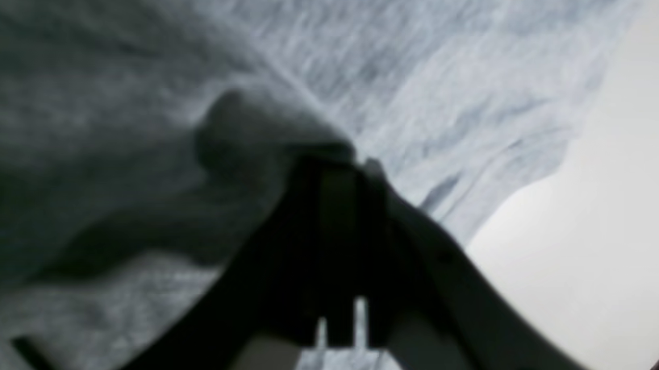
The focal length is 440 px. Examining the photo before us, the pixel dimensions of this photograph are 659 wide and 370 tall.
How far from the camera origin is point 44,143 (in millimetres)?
103

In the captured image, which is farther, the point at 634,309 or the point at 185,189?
the point at 634,309

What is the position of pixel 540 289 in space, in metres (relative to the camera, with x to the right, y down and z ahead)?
(0.134, 0.066, 0.268)

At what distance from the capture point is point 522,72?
0.20 meters

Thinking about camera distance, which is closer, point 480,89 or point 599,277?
point 480,89

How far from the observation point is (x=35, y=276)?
10.4 centimetres

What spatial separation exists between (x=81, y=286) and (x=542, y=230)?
232 mm

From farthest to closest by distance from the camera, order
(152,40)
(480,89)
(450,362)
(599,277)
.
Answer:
(599,277) → (480,89) → (152,40) → (450,362)

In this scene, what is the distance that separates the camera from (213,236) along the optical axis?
12.4 cm

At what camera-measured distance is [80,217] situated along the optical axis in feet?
0.35

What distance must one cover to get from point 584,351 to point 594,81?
0.750 ft

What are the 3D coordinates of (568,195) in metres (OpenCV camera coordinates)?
(0.143, 0.006, 0.257)

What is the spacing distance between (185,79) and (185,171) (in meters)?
0.02

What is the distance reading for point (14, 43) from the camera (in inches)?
3.86

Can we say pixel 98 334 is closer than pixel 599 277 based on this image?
Yes

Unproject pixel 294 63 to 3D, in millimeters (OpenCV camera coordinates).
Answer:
(-11, -37, 142)

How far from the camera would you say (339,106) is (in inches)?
6.07

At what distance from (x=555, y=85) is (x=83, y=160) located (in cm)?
21.0

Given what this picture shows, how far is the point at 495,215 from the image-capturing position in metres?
0.22

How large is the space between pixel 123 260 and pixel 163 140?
0.106 ft

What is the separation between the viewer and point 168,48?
11.1cm

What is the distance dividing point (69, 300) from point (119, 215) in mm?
24

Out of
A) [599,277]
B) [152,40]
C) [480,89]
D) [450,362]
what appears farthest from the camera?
[599,277]
